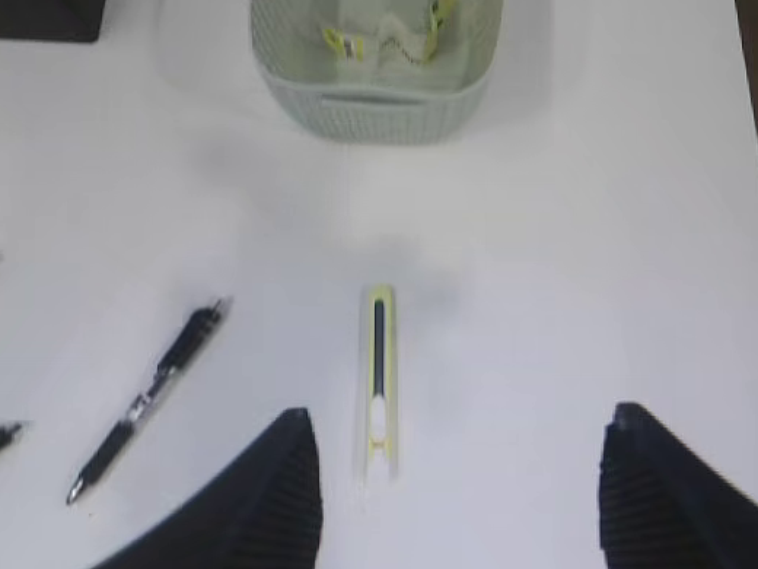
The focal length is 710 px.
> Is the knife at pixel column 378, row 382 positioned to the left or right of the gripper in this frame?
left
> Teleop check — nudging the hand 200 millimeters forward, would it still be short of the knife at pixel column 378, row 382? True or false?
true
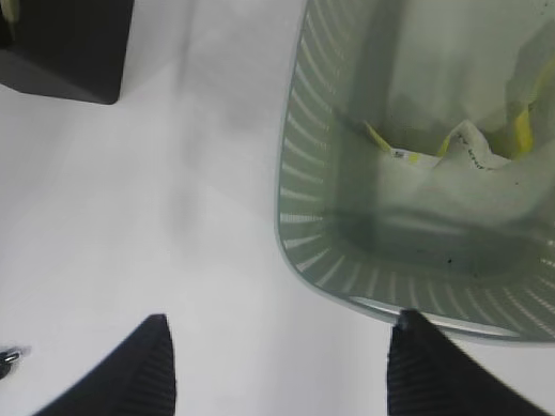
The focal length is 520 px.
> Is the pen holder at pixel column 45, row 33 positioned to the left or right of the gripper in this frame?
left
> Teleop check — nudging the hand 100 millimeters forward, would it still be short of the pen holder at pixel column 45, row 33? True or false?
true
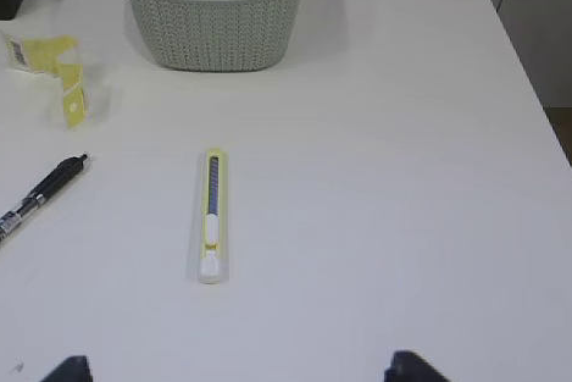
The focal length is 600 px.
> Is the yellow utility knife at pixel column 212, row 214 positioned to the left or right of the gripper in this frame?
left
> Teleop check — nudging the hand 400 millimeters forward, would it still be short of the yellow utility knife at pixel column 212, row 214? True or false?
false
